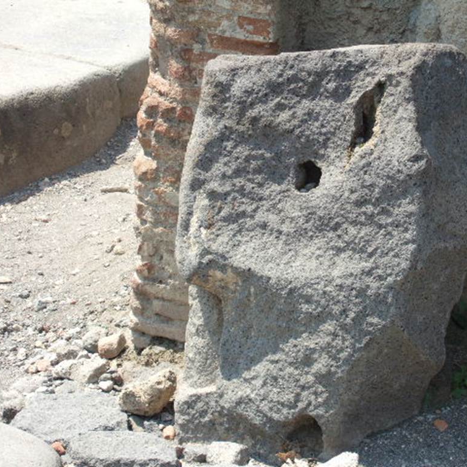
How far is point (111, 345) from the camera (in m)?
4.180
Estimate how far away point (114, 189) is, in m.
5.574
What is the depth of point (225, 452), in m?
3.383
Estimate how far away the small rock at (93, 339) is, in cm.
423.0
